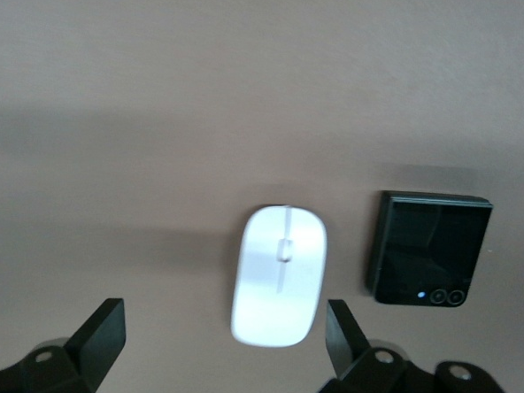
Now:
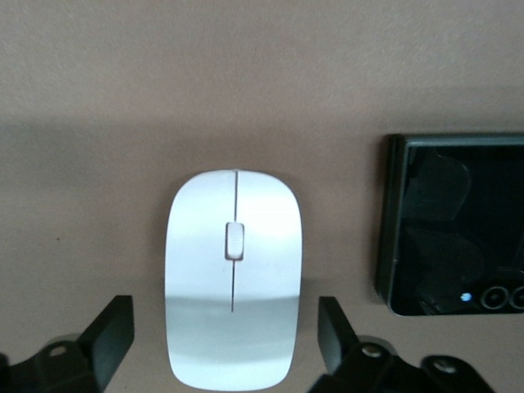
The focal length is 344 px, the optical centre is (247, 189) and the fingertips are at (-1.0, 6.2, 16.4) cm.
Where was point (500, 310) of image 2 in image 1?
[441, 304]
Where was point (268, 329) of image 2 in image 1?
[298, 306]
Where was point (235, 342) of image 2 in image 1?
[277, 313]
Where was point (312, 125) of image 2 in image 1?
[335, 182]
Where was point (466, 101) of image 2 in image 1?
[430, 174]
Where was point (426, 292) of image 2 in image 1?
[396, 290]
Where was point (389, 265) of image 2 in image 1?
[374, 271]
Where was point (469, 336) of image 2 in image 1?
[422, 320]
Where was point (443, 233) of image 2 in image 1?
[410, 254]
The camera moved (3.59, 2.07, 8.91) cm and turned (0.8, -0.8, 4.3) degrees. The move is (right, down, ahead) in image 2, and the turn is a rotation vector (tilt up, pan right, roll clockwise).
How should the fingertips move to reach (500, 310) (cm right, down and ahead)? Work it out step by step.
In image 1: (441, 304)
Lens distortion: small
With the camera's turn undone = (441, 304) rotated by (-0.8, 0.8, -4.3) degrees = (457, 295)
Shift in x = 457 − 500 = -43 px
Pixels from centre = 457 − 247 = 210 px
Depth = (focal length × move right − pixels from centre × move ahead) ÷ shift = (344 × 3.59 − 210 × 8.91) ÷ (-43) = (1234.96 − 1871.1) ÷ (-43) = -636.14 ÷ (-43) = 14.8 cm
Right of the camera ≈ 11.0 cm
Down from the camera ≈ 5.3 cm
Offset = (right, down, depth) − fingertips = (11.0, 5.3, 14.8) − (-1.0, 6.2, 16.4) = (12.0, -0.9, -1.6) cm
Between the fingers? no
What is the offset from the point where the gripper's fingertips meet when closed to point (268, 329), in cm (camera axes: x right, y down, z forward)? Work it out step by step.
In image 1: (298, 306)
Lens distortion: small
With the camera's turn undone = (298, 306) rotated by (-0.8, 0.8, -4.3) degrees = (312, 307)
Shift in x = 312 − 268 = 44 px
Pixels from centre = 312 − 247 = 65 px
Depth = (focal length × move right − pixels from centre × move ahead) ÷ shift = (344 × 3.59 − 65 × 8.91) ÷ 44 = (1234.96 − 579.15) ÷ 44 = 655.81 ÷ 44 = 14.9 cm
Right of the camera = (x − centre x) × depth ÷ focal length = (268 − 247) × 14.9 ÷ 344 = 0.9 cm
Down from the camera = (y − centre y) × depth ÷ focal length = (329 − 189) × 14.9 ÷ 344 = 6.1 cm
Offset = (right, down, depth) − fingertips = (0.9, 6.1, 14.9) − (-1.0, 6.2, 16.4) = (1.9, -0.1, -1.5) cm
Between the fingers? yes
